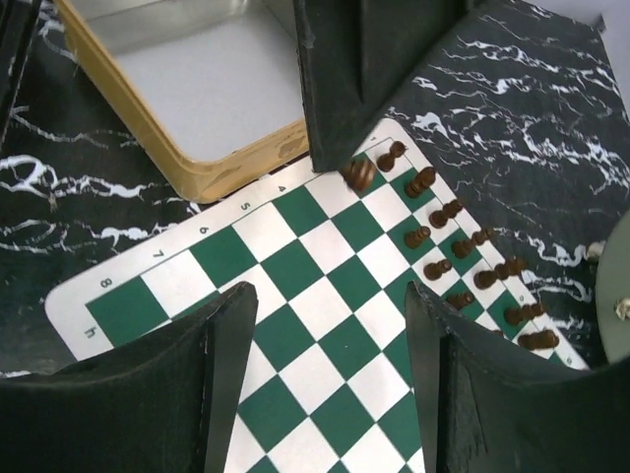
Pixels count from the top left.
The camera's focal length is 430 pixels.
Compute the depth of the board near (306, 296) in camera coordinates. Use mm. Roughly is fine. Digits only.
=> 332
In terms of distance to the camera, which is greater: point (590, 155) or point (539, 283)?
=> point (590, 155)
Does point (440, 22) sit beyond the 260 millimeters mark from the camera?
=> No
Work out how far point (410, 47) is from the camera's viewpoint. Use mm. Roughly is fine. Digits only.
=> 159
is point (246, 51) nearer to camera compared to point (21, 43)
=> No
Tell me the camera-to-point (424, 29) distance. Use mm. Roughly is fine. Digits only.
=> 156
